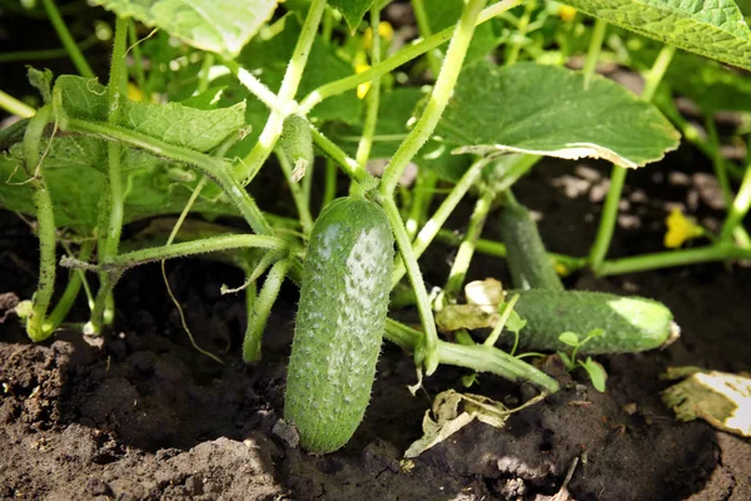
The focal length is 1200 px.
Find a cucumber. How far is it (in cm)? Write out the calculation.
Position in the image: (339, 323)
Opposite edges: (317, 451), (359, 198)
Size in the image = √((359 − 317)² + (451 − 198)²) = 256 px
Real size ≈ 10.5 cm
Distance = focal length × real size ÷ size in the image = 1200 × 10.5 ÷ 256 = 49.2 cm
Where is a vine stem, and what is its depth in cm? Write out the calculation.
Position in the image: (114, 173)
Opposite edges: (99, 331), (122, 18)
Size in the image = √((122 − 99)² + (331 − 18)²) = 314 px
Real size ≈ 13.4 cm
Distance = focal length × real size ÷ size in the image = 1200 × 13.4 ÷ 314 = 51.2 cm
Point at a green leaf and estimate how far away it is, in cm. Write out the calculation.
Position in the image: (552, 117)
Opposite edges: (449, 102), (677, 134)
Size in the image = √((677 − 449)² + (134 − 102)²) = 230 px
Real size ≈ 12.0 cm
Distance = focal length × real size ÷ size in the image = 1200 × 12.0 ÷ 230 = 62.6 cm
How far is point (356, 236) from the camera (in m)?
0.485
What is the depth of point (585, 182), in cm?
81.1
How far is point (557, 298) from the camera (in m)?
0.600
